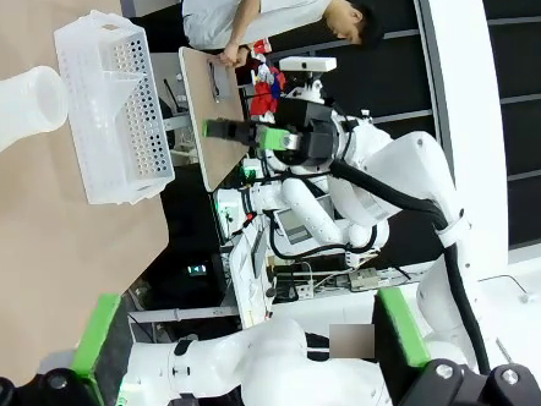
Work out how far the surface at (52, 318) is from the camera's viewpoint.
Roughly 48.3 cm
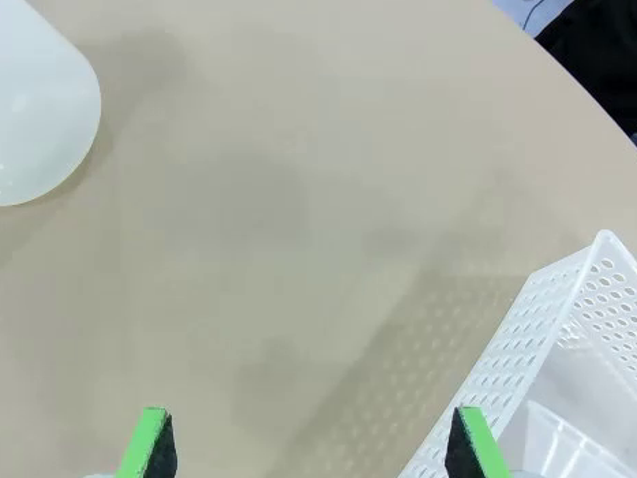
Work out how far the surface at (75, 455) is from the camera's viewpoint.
Roughly 22.3 cm
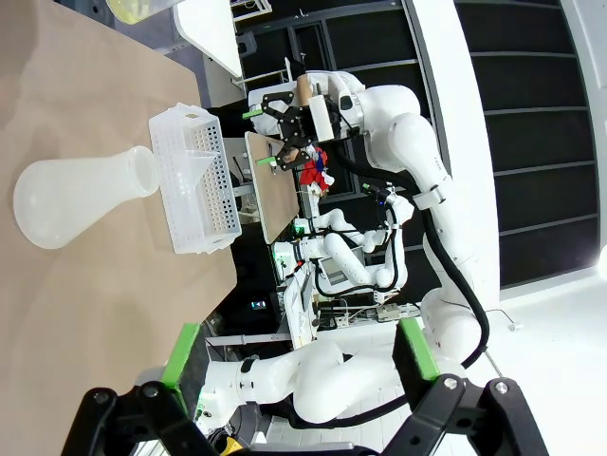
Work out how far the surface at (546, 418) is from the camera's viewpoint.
Roughly 212.7 cm
